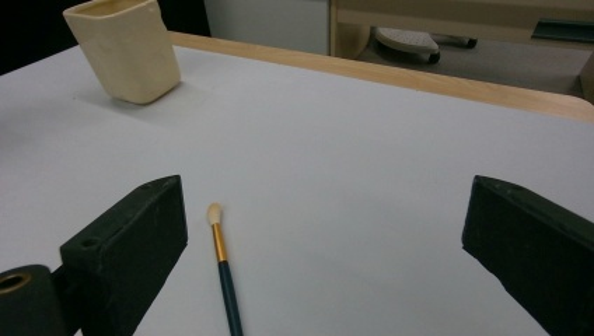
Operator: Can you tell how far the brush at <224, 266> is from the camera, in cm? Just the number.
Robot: 21
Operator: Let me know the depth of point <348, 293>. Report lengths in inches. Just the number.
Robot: 8
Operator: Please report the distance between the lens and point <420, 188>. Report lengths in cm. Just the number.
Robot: 26
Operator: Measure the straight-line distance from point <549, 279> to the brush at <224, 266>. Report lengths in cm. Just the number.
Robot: 18
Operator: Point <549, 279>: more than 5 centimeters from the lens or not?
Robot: yes
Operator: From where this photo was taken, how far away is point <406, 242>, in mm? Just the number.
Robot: 219
